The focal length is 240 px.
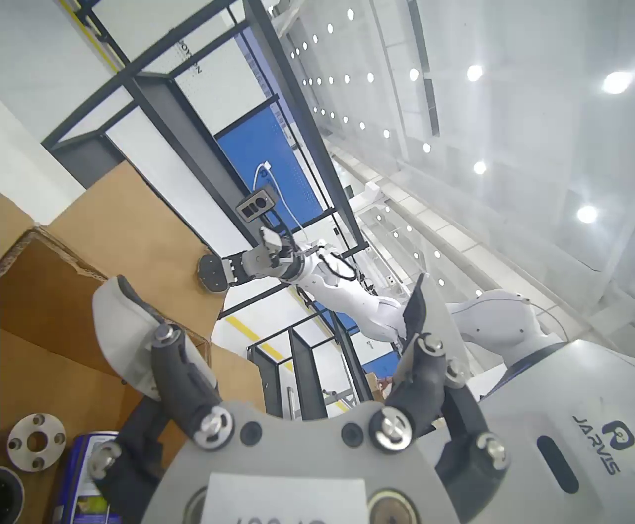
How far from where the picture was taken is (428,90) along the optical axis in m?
4.758

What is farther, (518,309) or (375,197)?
(375,197)

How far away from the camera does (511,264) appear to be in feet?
17.112

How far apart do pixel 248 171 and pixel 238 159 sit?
0.168 m

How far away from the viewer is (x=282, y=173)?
281.5 centimetres

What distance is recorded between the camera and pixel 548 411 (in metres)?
0.305

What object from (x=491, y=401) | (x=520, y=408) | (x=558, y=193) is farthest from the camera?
(x=558, y=193)

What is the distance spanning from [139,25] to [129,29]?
95 mm

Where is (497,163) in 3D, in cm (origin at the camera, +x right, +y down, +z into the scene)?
(352.6, -193.1, 468.6)

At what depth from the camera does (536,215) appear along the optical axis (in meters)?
4.597

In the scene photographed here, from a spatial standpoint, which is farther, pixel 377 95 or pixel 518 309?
pixel 377 95

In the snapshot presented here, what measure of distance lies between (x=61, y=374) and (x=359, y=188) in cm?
698.1

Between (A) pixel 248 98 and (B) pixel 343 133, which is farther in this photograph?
(B) pixel 343 133

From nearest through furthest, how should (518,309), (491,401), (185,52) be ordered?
1. (491,401)
2. (518,309)
3. (185,52)

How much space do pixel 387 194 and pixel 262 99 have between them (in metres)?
4.752

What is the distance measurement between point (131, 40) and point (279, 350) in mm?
3057

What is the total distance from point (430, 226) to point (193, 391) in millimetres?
6518

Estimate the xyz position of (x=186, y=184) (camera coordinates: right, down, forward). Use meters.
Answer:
(-1.333, -0.798, 2.336)

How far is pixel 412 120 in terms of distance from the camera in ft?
17.761

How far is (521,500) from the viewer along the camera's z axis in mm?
285

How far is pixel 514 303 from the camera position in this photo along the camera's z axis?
442 mm

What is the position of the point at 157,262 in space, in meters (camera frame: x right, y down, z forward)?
(-0.211, 0.001, 0.298)

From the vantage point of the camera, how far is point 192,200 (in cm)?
233.2
